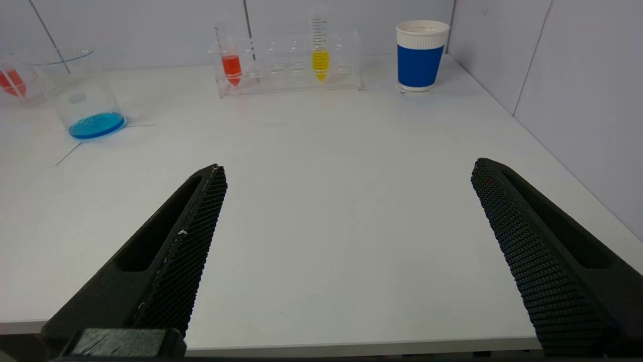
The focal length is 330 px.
Q: Work out which of pixel (527, 227) and pixel (362, 280) is closer to the camera.
A: pixel (527, 227)
Q: How far into the scene is pixel (35, 159), counting from the camera? Answer in inches.
A: 16.5 inches
Q: How far is it from pixel (193, 324) over to pixel (436, 190)? Answer in inches.
A: 9.9 inches
Q: Range to pixel (452, 145)? Answer in inches.
A: 15.7 inches
Q: How far off is pixel (436, 190) from whoever took this picture? Answer in inches.
A: 13.2 inches
Q: Pixel (533, 334) — depth? Answer in inches.
A: 8.4 inches
Q: From the camera, how far is pixel (193, 324)? Answer in inches.
A: 9.2 inches
